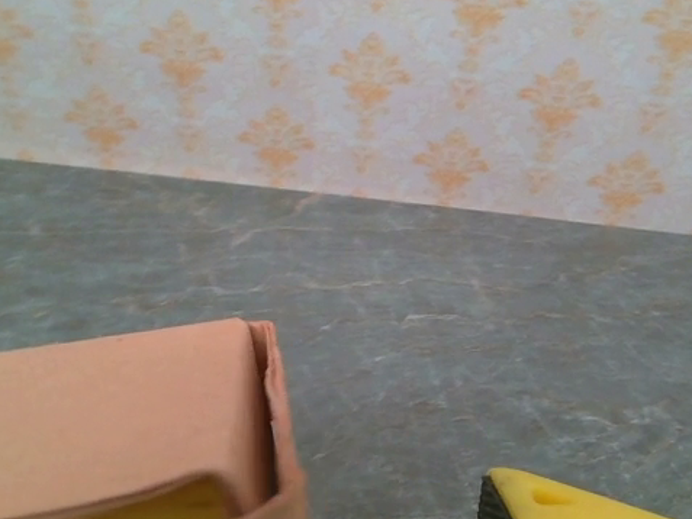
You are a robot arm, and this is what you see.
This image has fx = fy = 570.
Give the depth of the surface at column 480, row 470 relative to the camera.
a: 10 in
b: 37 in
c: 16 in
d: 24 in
a

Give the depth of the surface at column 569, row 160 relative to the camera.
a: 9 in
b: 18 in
b

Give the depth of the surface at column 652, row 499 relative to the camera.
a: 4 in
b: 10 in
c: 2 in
b

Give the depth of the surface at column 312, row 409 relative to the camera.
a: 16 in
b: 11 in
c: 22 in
b

